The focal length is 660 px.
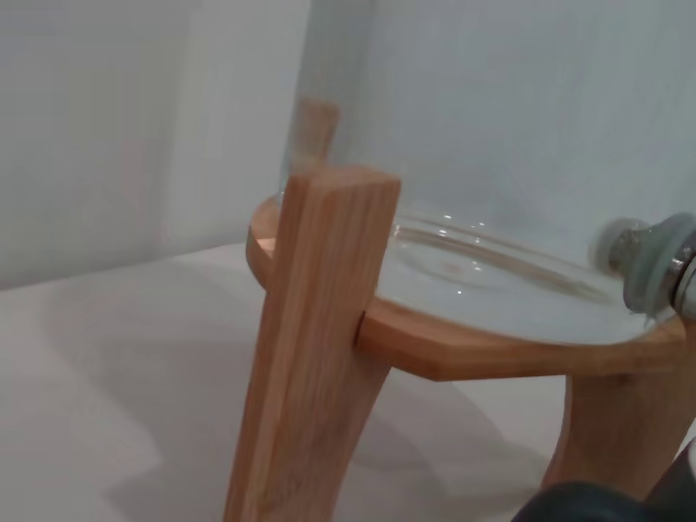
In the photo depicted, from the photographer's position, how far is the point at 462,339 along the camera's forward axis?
185 mm

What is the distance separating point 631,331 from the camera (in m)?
0.204

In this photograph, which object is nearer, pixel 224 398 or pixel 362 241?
pixel 362 241

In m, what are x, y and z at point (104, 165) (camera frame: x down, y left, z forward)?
(-0.056, 0.135, 0.382)

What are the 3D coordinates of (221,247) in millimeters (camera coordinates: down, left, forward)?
(-12, 85, 473)

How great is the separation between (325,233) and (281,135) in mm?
339

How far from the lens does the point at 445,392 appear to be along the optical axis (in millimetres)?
359

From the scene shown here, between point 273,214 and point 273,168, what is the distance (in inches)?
10.03

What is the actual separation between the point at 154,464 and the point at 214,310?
0.136 meters

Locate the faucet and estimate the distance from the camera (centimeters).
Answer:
(651, 264), 18.5 centimeters

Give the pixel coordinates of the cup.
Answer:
(582,506)

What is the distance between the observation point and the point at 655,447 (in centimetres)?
25.9

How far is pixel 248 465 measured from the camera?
18.5 centimetres

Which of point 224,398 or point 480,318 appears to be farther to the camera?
point 224,398

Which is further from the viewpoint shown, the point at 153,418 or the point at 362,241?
the point at 153,418

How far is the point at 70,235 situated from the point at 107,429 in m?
0.151

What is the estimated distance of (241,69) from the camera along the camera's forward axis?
43.1 centimetres

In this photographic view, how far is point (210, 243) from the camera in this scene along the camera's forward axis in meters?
0.475

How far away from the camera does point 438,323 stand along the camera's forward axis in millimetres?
189
